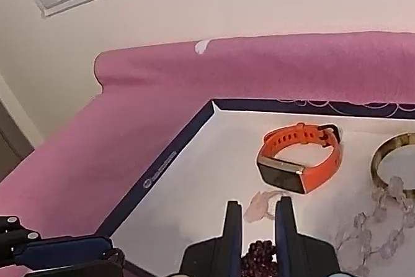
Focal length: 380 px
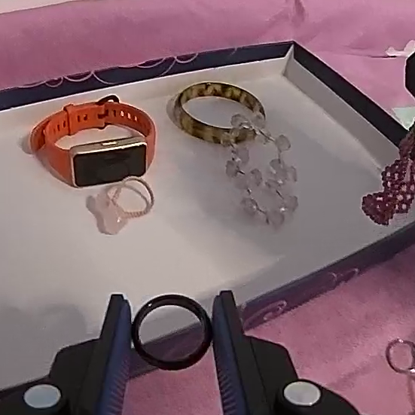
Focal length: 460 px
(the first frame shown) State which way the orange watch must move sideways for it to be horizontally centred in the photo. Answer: Left
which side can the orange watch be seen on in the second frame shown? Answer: Left
